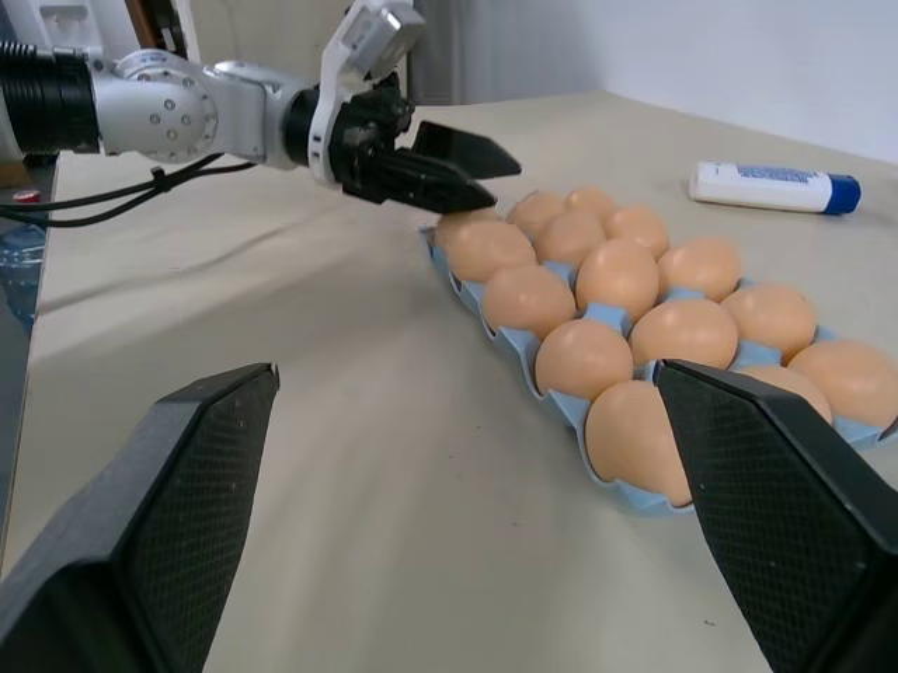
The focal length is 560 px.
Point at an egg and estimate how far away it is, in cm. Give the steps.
Location: (632, 447)
Edge pixels: (612, 386), (644, 490)
Span in the image = sqrt((644 - 612)^2 + (490 - 386)^2) = 109 px
True span: about 3.9 cm
Depth = focal length * true span / span in the image = 560 * 3.9 / 109 = 20.0 cm
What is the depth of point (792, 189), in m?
0.487
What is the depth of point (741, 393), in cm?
7.8
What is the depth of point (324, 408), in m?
0.264
